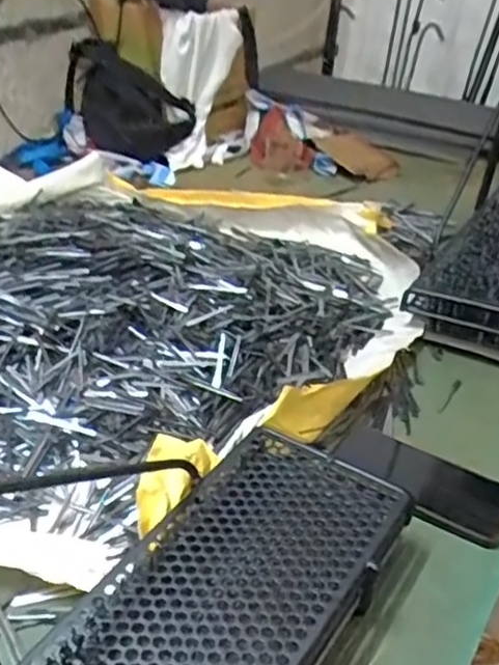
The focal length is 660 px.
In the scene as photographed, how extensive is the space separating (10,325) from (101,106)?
30.39 inches

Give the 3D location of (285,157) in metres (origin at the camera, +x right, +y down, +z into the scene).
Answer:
(0.066, -0.336, 1.371)

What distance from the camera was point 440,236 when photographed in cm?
113.3

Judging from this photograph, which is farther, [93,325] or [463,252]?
[463,252]

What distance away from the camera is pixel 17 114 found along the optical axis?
1353 millimetres

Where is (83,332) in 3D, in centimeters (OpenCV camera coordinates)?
(-19.2, 0.0, 75.8)

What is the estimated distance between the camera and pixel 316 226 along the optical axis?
1065 mm

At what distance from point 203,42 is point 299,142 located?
263 millimetres

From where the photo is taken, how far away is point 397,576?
1.767 ft

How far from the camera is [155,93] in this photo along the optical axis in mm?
1362

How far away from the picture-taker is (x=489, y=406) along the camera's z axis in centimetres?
78.0

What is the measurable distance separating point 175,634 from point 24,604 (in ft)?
0.51

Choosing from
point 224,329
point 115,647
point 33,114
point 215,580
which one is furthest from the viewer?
point 33,114

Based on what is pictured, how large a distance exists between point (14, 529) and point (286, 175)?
36.17 inches

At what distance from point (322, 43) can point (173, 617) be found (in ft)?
7.51

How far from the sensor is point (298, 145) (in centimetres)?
140.6

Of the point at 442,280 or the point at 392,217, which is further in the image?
the point at 392,217

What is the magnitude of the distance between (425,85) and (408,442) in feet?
7.40

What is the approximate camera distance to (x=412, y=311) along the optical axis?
33.63 inches

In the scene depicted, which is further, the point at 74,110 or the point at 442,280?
the point at 74,110

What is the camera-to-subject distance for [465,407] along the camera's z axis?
0.77 m

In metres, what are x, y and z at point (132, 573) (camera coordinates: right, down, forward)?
(-0.082, 0.169, 0.443)

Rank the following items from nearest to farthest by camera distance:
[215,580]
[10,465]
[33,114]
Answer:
[215,580]
[10,465]
[33,114]
